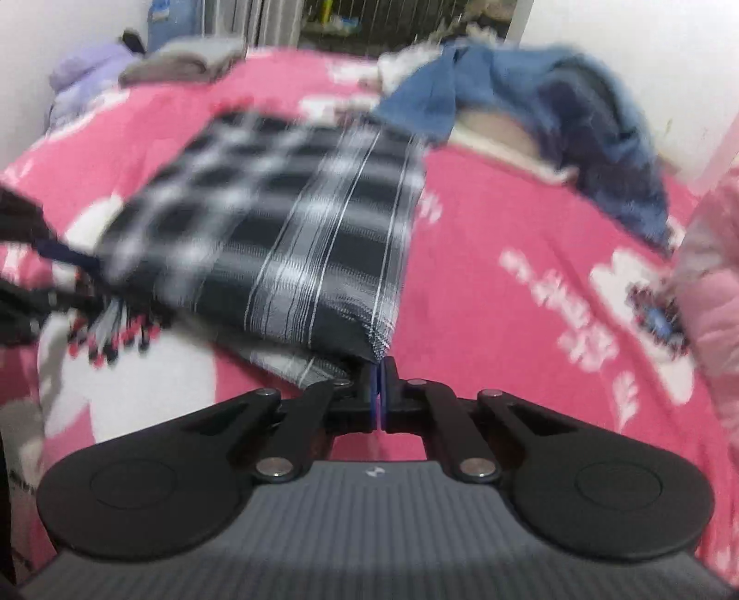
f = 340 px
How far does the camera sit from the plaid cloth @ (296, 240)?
0.183 m

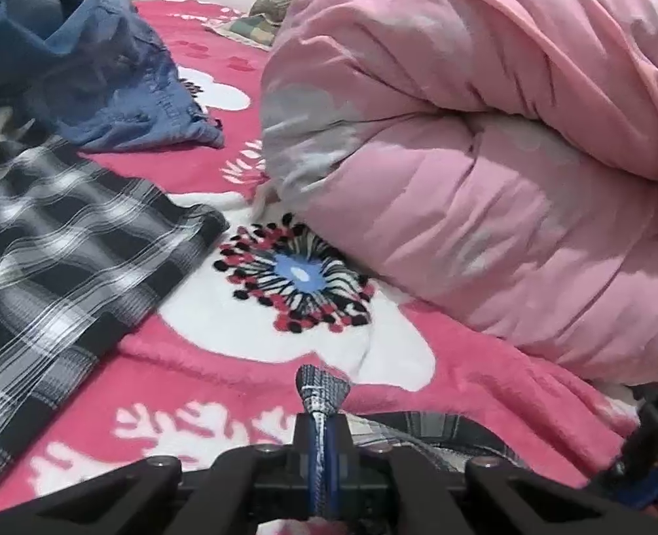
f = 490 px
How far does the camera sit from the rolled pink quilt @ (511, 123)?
0.331 m

